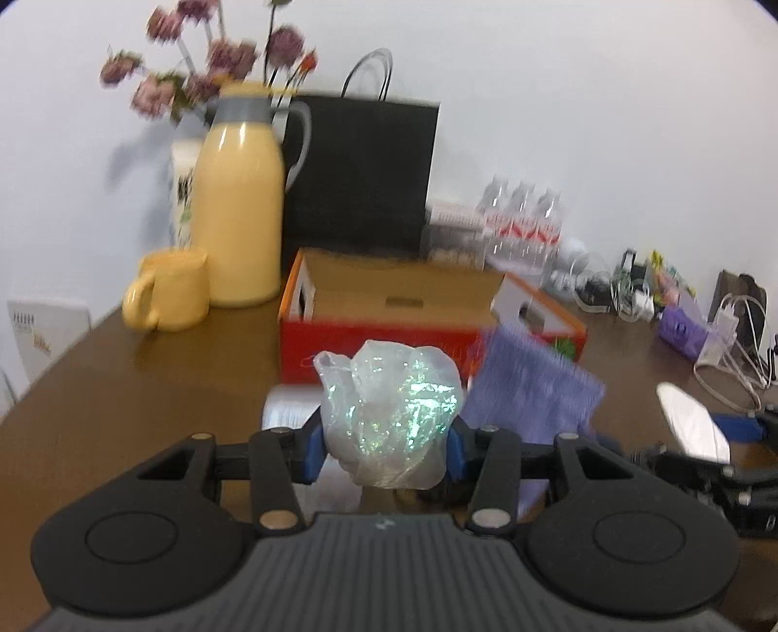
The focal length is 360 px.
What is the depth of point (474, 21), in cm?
53.6
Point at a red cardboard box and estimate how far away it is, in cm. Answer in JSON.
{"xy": [339, 301], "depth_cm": 53.6}
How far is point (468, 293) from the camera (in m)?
0.571
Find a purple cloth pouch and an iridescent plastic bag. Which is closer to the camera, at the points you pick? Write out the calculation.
Purple cloth pouch: at (681, 332), depth ≈ 54.1 cm
Iridescent plastic bag: at (393, 402), depth ≈ 12.5 cm
Comparison: 12.5 < 54.1
Closer to the camera: iridescent plastic bag
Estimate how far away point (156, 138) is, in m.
0.586
